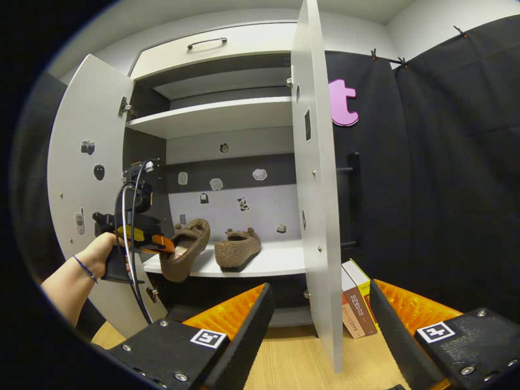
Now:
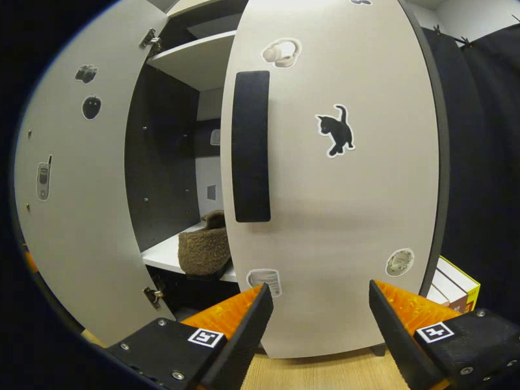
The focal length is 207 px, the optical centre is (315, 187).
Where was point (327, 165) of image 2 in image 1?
[245, 213]
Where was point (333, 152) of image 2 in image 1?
[247, 206]
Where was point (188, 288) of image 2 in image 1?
[175, 294]
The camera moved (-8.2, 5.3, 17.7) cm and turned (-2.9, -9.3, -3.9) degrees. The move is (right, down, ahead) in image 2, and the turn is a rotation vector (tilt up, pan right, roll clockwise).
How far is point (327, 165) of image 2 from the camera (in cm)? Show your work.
In image 1: (245, 213)
Lens distortion: too large to triangulate
Estimated depth: about 20.0 cm
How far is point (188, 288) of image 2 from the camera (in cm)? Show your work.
In image 1: (175, 294)
Lens distortion: too large to triangulate
Estimated depth: about 39.6 cm
